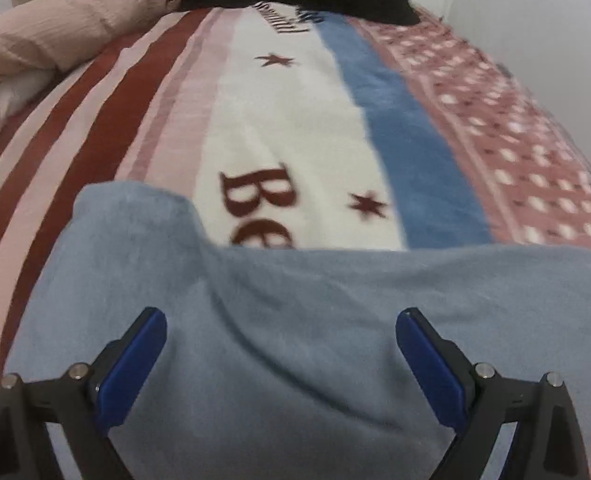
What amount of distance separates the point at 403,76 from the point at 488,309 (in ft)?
0.956

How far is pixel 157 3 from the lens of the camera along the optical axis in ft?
1.475

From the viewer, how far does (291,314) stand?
0.141m

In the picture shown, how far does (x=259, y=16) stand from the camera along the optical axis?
1.425 ft

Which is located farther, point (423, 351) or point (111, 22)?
point (111, 22)

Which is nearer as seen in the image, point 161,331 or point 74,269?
point 161,331

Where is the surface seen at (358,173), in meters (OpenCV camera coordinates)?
(0.046, -0.048, 0.201)

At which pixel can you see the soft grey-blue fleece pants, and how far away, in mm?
[284,357], 129 mm

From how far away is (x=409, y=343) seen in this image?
102 mm

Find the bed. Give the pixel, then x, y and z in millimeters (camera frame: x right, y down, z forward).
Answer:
(292,109), at (-2, -118, 242)

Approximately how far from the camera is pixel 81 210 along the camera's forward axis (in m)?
0.149

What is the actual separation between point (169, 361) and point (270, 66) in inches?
12.41

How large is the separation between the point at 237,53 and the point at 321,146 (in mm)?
223

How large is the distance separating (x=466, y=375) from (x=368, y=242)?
112 millimetres

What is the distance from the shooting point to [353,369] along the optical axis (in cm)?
12.6

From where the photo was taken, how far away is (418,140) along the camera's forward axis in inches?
8.86

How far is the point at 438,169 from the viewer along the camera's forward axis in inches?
8.17

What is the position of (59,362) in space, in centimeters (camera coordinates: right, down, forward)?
(-13.0, 7.1, 10.9)

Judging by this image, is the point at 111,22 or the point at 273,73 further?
the point at 111,22
